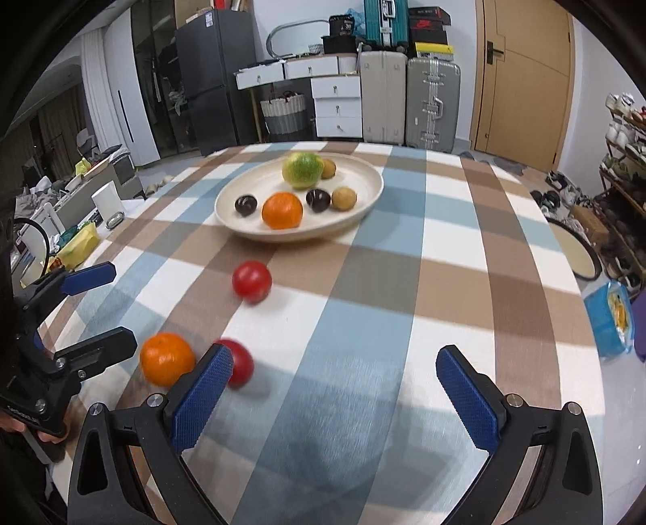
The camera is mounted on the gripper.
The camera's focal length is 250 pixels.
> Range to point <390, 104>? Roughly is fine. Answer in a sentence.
Along the camera's viewing axis, point <390, 104> is 1.31 metres out.
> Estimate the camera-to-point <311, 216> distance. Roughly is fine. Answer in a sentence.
Relative to the camera, point <311, 216> sits at a depth of 0.26 metres.
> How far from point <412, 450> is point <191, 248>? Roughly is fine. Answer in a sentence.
Point <191, 248> and point <412, 450> are 0.28 metres apart.
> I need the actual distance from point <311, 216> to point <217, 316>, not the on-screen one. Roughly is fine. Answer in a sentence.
The Euclidean distance from point <311, 216> to point <217, 316> measures 0.14 metres.
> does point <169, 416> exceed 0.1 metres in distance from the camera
No
